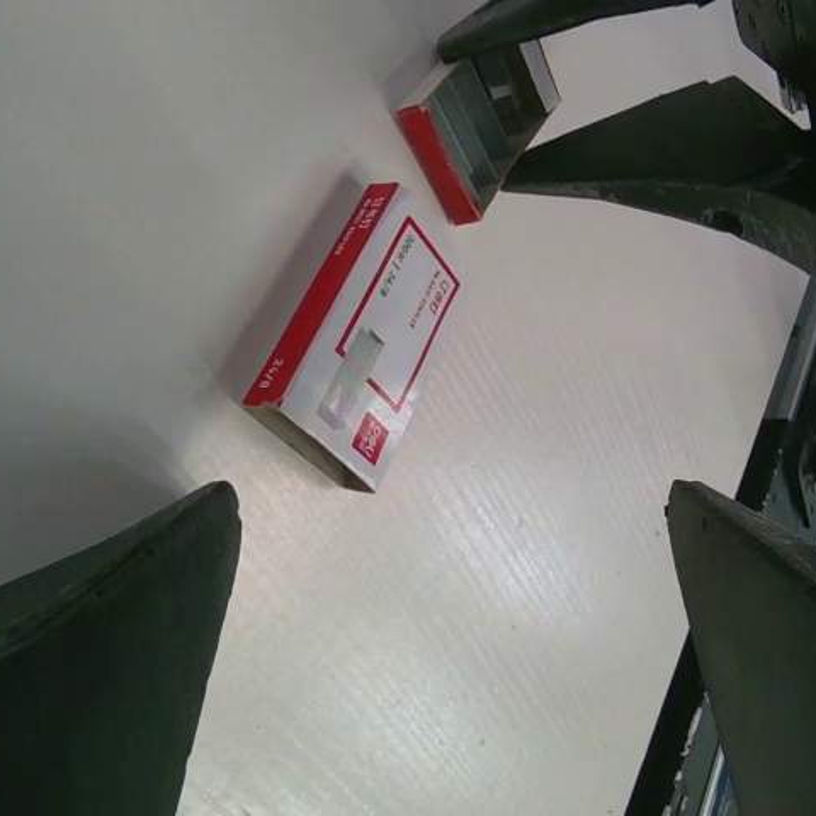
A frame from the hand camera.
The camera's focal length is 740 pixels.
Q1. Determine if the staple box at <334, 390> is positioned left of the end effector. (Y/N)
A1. Y.

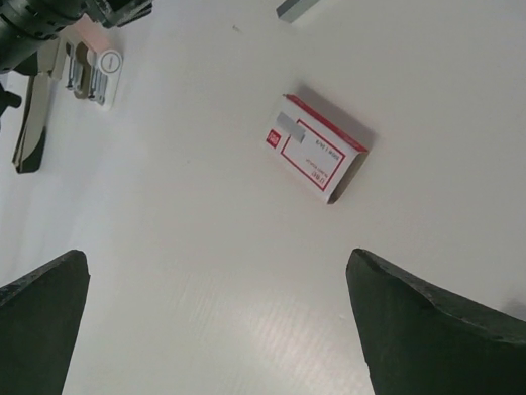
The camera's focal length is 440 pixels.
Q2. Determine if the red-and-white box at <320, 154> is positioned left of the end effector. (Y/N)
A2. N.

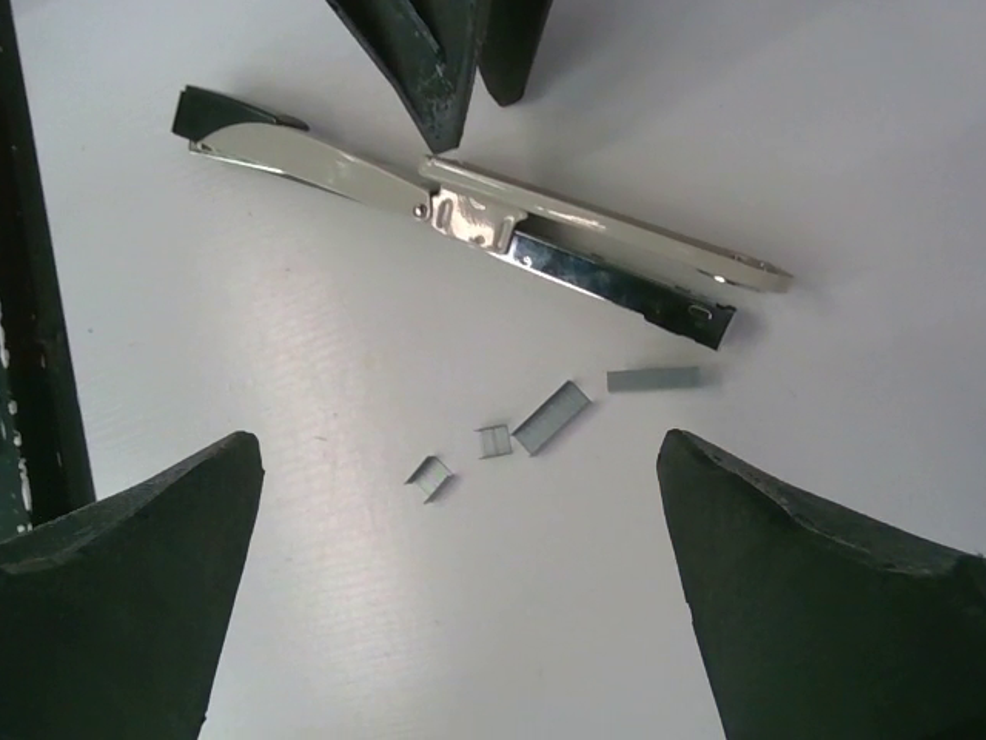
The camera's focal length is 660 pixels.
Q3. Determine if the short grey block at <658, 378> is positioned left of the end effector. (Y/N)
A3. N.

